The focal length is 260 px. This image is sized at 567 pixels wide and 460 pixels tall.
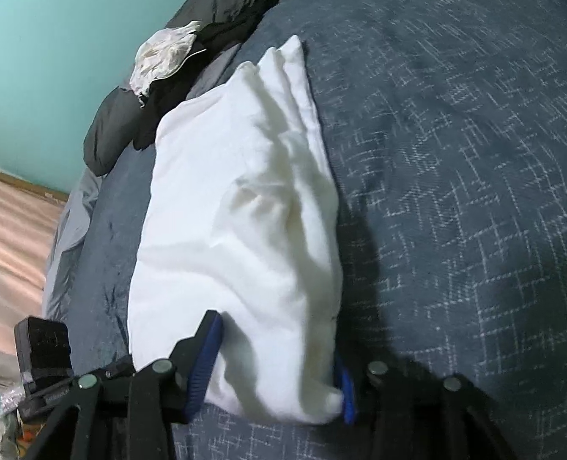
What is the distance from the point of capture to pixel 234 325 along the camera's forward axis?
106 mm

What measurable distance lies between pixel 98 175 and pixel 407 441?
141.4 centimetres

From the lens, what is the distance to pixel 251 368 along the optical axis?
0.307ft

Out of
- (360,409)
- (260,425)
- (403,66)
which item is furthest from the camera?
(403,66)

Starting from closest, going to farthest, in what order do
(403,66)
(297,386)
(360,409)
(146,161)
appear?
1. (360,409)
2. (297,386)
3. (403,66)
4. (146,161)

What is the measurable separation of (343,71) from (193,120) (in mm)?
166

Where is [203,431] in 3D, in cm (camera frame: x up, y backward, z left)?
(-13.1, -12.7, 5.1)

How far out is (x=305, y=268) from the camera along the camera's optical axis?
10.5 cm

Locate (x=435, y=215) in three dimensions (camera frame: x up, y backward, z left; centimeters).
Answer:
(0.7, -9.5, -6.3)

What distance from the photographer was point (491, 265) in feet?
0.23

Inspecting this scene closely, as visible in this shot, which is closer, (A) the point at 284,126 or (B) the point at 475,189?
(B) the point at 475,189

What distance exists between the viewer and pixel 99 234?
63.6 cm

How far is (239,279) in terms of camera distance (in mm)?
110

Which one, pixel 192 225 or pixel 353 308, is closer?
pixel 353 308

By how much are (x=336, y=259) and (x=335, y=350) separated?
0.04m

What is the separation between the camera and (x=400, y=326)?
8.9cm

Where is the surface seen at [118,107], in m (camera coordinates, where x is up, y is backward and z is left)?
(0.487, -0.768, 0.615)

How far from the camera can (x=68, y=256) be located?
34.46 inches

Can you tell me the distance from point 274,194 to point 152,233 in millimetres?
132

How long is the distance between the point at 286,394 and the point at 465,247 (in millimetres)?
87

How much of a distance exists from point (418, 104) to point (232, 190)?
0.11 meters

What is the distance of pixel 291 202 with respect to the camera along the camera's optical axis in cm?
12.1
